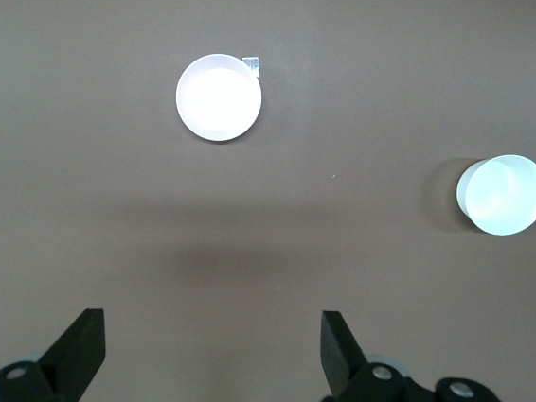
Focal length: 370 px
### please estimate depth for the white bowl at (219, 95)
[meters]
Roughly 0.545 m from the viewpoint.

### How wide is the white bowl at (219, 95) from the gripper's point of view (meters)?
Close to 0.123 m.

